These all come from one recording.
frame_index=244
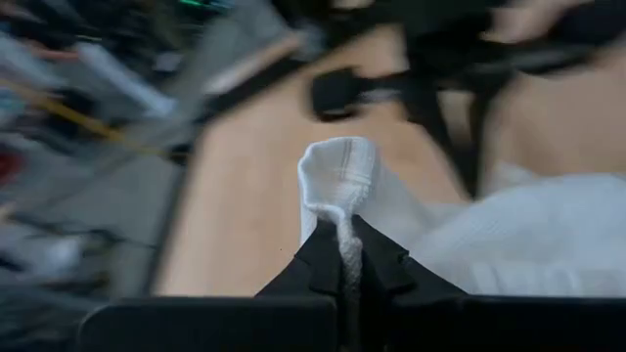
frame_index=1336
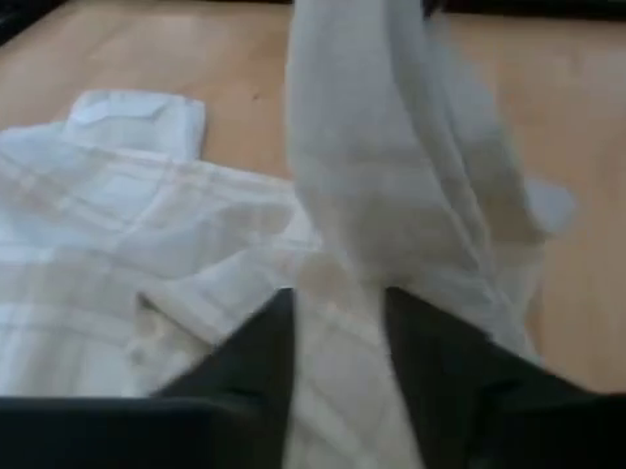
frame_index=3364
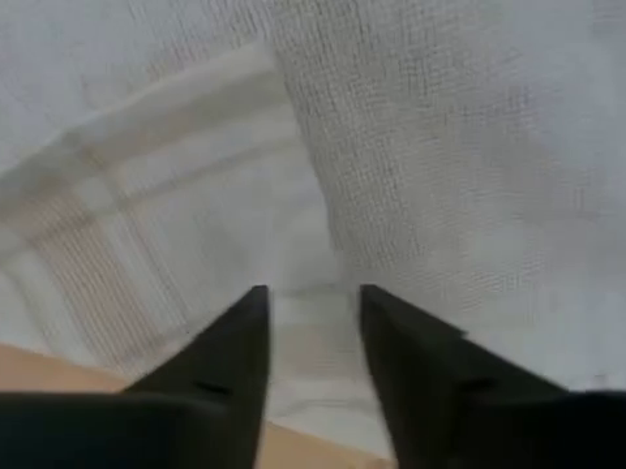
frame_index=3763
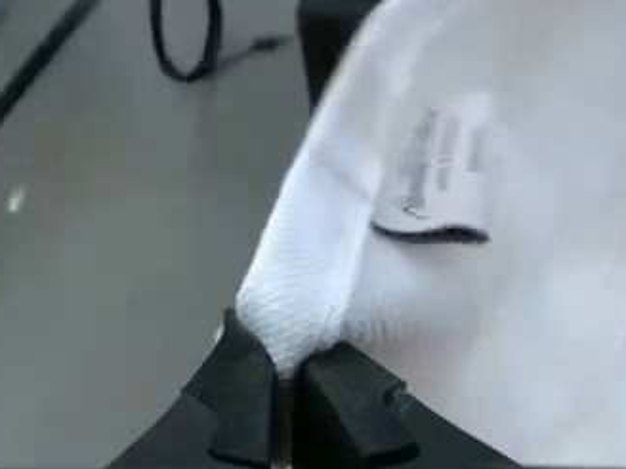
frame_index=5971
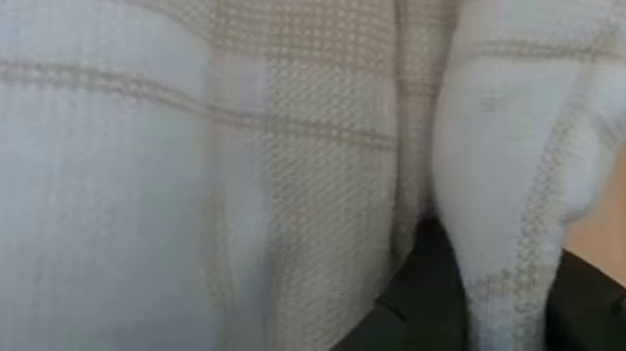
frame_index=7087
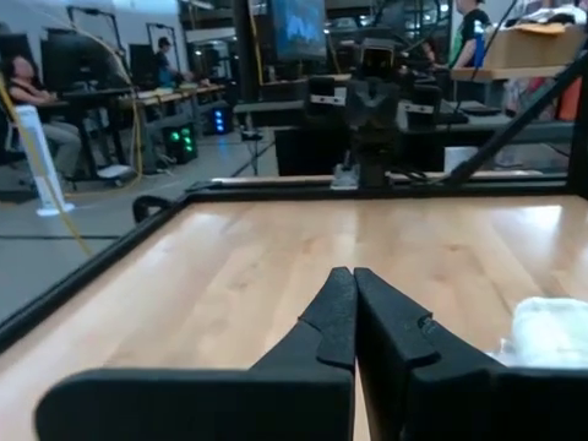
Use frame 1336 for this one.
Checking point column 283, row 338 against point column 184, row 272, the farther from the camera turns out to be point column 184, row 272.
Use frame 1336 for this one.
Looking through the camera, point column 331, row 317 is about 22.4 centimeters away.
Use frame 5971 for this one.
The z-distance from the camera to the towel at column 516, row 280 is 8.0 centimeters.
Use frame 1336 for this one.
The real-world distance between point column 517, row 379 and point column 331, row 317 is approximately 16.5 centimeters.
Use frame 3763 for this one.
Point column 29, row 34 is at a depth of 162.8 centimeters.
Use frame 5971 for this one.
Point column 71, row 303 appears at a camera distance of 9.5 centimeters.
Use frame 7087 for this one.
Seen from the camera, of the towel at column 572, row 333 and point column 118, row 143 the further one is point column 118, row 143.
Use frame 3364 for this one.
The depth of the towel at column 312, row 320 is 13.1 centimeters.
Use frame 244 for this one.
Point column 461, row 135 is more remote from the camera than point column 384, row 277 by 13.0 centimeters.
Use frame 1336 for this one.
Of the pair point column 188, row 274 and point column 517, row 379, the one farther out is point column 188, row 274.
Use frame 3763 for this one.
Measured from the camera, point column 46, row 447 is 120.0 centimeters away.
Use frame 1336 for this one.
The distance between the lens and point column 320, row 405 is 19.1 centimeters.
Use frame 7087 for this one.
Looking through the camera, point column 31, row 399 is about 32.6 centimeters away.
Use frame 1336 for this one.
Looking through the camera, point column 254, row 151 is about 33.4 centimeters away.
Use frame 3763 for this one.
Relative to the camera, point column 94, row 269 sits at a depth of 134.5 centimeters.
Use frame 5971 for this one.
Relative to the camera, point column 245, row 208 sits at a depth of 10.8 centimeters.
